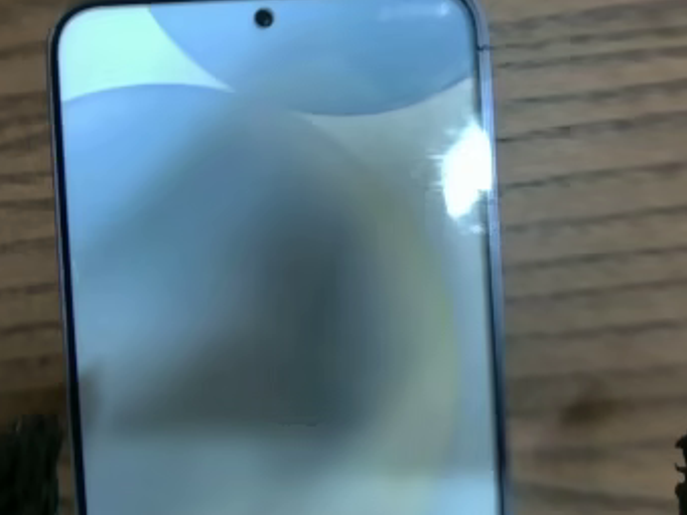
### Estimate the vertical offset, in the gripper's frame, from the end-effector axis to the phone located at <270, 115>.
0.038 metres up

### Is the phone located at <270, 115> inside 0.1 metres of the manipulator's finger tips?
yes

